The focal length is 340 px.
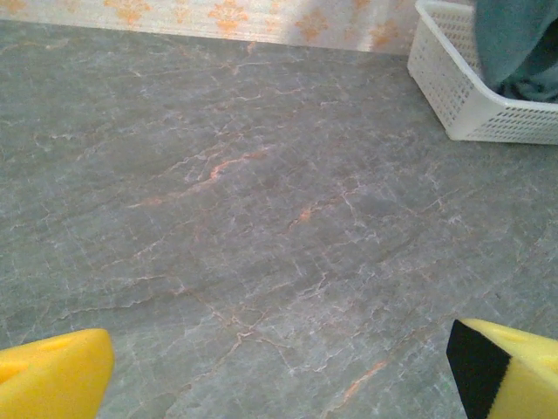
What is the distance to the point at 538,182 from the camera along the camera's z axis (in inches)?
20.99

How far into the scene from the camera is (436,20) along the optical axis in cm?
58.8

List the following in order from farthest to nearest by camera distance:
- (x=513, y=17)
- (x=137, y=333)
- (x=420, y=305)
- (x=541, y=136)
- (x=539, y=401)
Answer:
(x=541, y=136) > (x=513, y=17) > (x=420, y=305) > (x=137, y=333) > (x=539, y=401)

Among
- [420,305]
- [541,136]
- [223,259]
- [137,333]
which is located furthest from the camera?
[541,136]

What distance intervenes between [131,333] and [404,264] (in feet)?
0.94

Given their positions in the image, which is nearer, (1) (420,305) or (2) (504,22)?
(1) (420,305)

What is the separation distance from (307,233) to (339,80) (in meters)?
0.31

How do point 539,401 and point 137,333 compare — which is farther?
point 137,333

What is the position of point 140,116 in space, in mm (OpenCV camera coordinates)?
(-162, -114, 414)

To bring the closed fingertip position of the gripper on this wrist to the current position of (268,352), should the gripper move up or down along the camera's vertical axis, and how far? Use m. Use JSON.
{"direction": "down", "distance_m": 0.088}

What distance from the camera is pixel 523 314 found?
38.2 cm

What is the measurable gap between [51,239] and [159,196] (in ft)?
0.34

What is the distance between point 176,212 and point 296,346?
0.17m

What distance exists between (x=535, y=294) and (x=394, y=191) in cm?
20.3

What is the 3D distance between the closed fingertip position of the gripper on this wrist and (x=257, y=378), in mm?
216

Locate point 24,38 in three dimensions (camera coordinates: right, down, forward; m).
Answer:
(-0.324, -0.222, 0.441)

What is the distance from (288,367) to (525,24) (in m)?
0.57

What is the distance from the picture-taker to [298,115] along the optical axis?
1.588ft

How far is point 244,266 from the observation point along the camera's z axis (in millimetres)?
336

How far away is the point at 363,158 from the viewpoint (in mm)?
465

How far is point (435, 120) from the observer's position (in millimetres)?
560

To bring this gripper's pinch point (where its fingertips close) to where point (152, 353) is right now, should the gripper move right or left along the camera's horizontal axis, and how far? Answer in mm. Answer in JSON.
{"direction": "left", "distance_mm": 100}

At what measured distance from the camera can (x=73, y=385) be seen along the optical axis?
0.08m

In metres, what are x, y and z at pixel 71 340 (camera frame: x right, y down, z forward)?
(-0.049, 0.031, 0.081)

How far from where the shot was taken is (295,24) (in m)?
0.56

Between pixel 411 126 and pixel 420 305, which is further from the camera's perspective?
pixel 411 126

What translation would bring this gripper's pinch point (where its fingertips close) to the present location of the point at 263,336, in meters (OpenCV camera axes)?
(-0.011, 0.077, 0.209)
